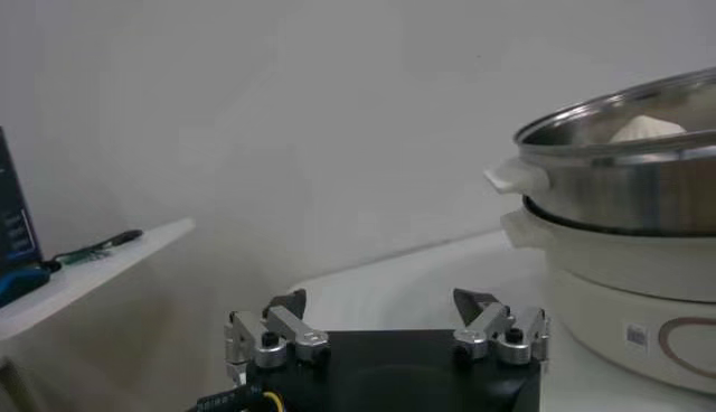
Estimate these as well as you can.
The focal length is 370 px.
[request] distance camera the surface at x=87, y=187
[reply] 29.7 in.
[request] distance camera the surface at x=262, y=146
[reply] 28.0 in.
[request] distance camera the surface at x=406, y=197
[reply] 28.4 in.
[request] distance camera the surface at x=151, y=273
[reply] 31.9 in.
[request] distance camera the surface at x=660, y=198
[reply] 9.8 in.
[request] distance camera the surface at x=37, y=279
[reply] 19.1 in.
